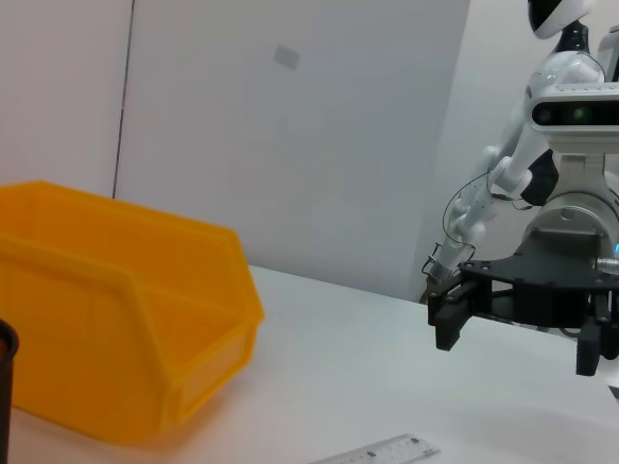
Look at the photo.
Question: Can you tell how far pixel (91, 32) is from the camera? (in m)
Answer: 0.714 meters or so.

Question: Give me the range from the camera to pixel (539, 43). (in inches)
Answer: I'd estimate 87.6 inches.

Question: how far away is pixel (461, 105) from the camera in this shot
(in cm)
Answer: Maybe 232.8 centimeters.

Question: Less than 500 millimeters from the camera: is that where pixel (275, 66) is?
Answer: no

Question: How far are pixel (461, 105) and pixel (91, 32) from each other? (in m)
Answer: Around 1.809 meters.

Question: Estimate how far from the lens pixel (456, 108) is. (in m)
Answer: Roughly 2.332 meters.

